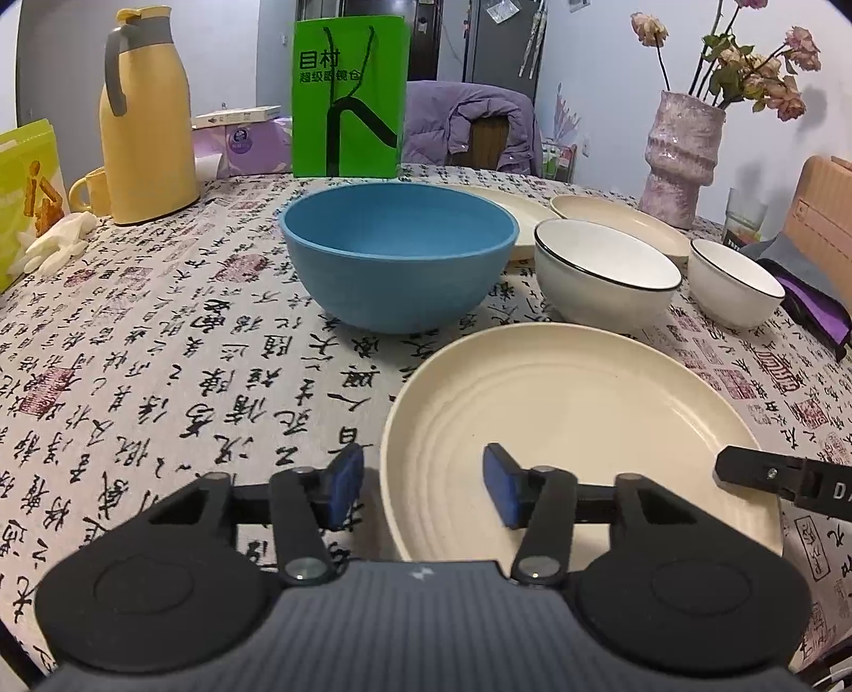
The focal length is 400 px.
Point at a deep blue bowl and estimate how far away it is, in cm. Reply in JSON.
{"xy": [392, 258], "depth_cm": 18.3}
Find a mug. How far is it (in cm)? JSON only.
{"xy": [99, 205], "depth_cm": 45.7}
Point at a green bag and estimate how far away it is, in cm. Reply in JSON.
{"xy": [350, 63], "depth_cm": 48.1}
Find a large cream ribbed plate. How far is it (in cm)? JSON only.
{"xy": [596, 404], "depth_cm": 20.5}
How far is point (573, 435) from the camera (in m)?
0.189
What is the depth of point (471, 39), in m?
2.311
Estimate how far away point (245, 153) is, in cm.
58.2
